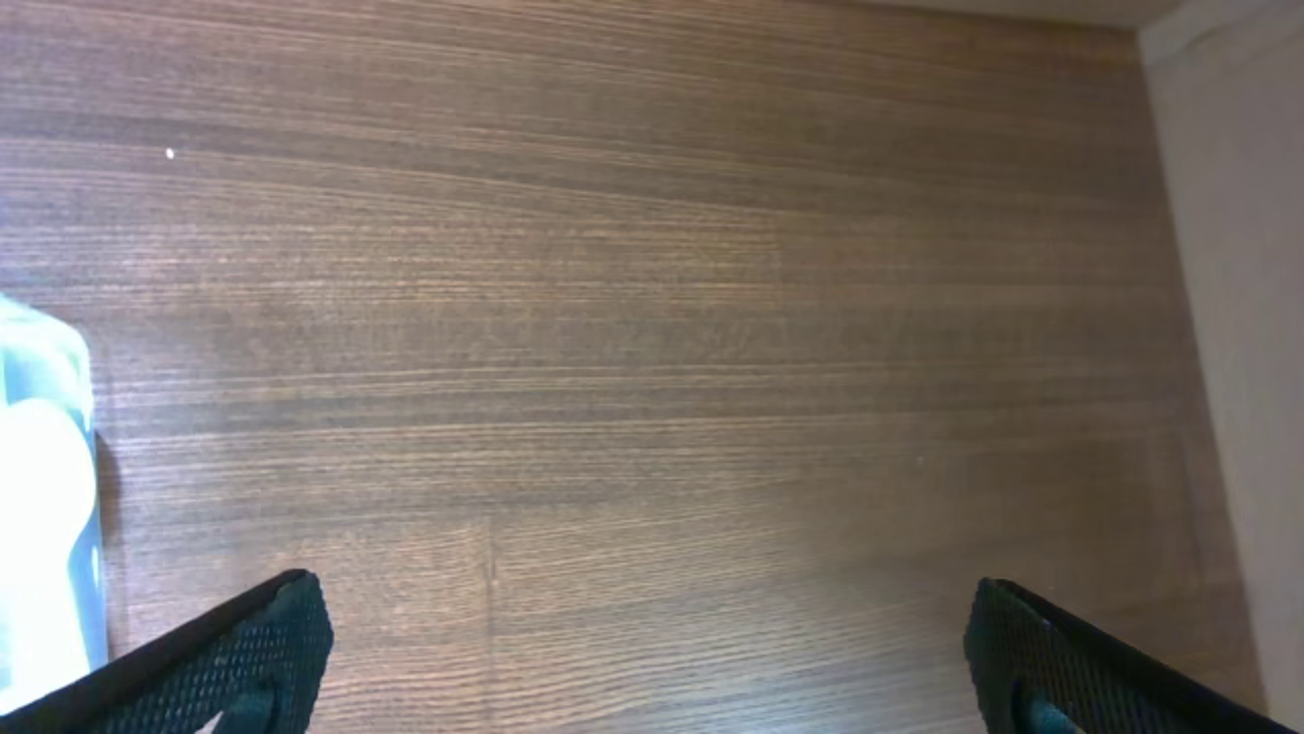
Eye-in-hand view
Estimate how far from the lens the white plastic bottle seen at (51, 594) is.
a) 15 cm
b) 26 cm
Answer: b) 26 cm
